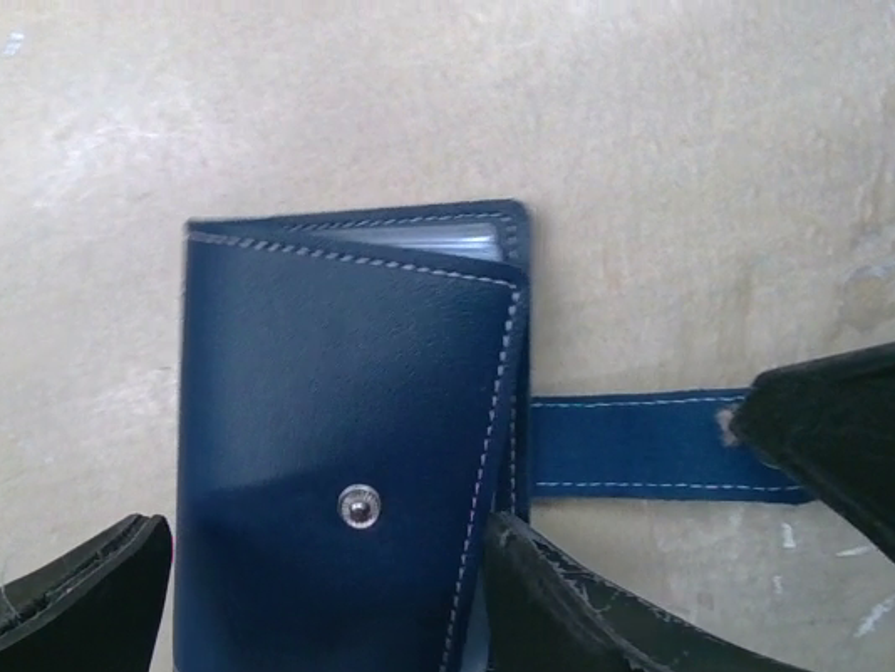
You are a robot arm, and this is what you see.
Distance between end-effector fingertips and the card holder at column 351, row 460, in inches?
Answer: 0.6 inches
